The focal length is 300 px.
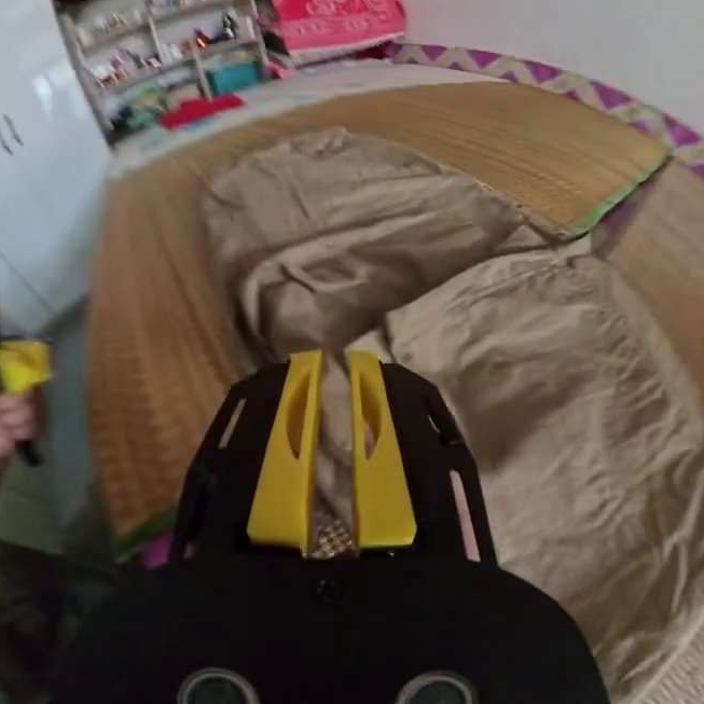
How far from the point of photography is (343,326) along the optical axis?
315 mm

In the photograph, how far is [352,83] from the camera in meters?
1.115

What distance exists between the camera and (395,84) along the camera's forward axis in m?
1.048

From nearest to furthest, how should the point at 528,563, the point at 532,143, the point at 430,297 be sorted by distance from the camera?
the point at 528,563 < the point at 430,297 < the point at 532,143

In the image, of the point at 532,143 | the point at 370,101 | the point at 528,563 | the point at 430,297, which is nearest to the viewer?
the point at 528,563

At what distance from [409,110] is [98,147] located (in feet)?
5.116

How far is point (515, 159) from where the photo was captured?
54.8 centimetres

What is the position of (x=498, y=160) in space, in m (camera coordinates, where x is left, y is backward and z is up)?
(-0.316, -0.543, 0.409)

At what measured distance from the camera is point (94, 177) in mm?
1135

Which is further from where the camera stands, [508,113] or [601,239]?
[508,113]

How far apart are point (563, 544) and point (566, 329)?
0.756ft

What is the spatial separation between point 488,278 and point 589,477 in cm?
24.7

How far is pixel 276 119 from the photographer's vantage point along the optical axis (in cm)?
82.6

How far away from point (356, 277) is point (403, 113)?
2.429 feet

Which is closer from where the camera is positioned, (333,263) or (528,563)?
(528,563)

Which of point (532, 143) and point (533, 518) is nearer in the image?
point (533, 518)

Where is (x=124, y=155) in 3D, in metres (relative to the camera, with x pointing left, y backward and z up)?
(1.004, -0.973, 0.884)

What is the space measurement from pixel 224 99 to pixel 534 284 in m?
1.555

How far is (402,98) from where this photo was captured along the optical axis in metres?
0.864

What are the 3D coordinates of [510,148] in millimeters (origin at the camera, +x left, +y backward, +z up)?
(-380, -583, 483)

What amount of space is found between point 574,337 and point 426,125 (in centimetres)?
69.0

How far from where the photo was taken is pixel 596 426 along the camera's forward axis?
25.1 cm

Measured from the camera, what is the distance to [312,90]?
1.094 meters
